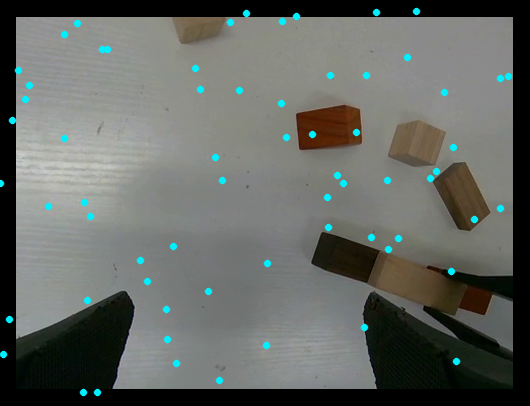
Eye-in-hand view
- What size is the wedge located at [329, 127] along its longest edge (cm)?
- Approximately 5.4 centimeters.
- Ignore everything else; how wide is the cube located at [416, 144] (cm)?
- Approximately 4.1 centimeters.
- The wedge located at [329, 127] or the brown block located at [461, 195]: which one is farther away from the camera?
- The brown block.
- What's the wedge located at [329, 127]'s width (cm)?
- Approximately 3.0 centimeters.
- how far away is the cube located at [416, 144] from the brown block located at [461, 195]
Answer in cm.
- Approximately 7.9 centimeters.
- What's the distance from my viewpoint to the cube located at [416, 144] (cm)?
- Approximately 32.7 centimeters.
